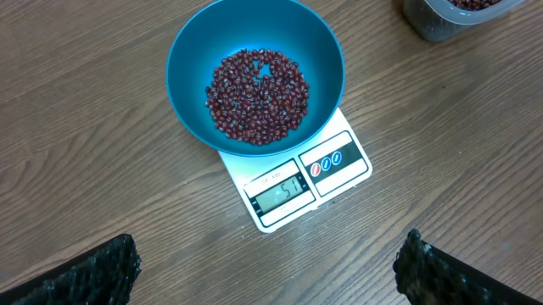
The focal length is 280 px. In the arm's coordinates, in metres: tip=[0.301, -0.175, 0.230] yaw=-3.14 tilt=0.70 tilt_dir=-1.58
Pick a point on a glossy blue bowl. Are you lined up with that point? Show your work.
Glossy blue bowl: at (276, 24)
Where the gripper would land if lowered vertically: (269, 229)
Offset right in the image ≈ 0.003 m
Offset up in the image ≈ 0.221 m
Image right, in the arm's axes = (cos(yaw), sin(yaw)) = (cos(-3.14), sin(-3.14)) = (-1.000, -0.002)
Image up, in the arm's axes = (-sin(yaw), cos(yaw)) = (0.002, -1.000)
Move = offset right × image right + offset up × image up = 0.003 × (-1.000, -0.002) + 0.221 × (0.002, -1.000) = (-0.003, -0.221) m
New position = tip + move = (0.301, -0.175) + (-0.003, -0.221) = (0.298, -0.396) m
Length of the move = √((-0.003)² + (-0.221)²) = 0.221 m
Lined up (within 0.02 m)? 0.221 ≥ 0.02, so no
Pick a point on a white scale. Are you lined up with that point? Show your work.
White scale: at (289, 181)
Where the gripper would land if lowered vertically: (269, 229)
Offset right in the image ≈ 0.022 m
Offset up in the image ≈ 0.054 m
Image right, in the arm's axes = (cos(yaw), sin(yaw)) = (cos(-3.14), sin(-3.14)) = (-1.000, -0.002)
Image up, in the arm's axes = (-sin(yaw), cos(yaw)) = (0.002, -1.000)
Move = offset right × image right + offset up × image up = 0.022 × (-1.000, -0.002) + 0.054 × (0.002, -1.000) = (-0.022, -0.054) m
New position = tip + move = (0.301, -0.175) + (-0.022, -0.054) = (0.279, -0.229) m
Length of the move = √((-0.022)² + (-0.054)²) = 0.058 m
Lined up (within 0.02 m)? 0.058 ≥ 0.02, so no
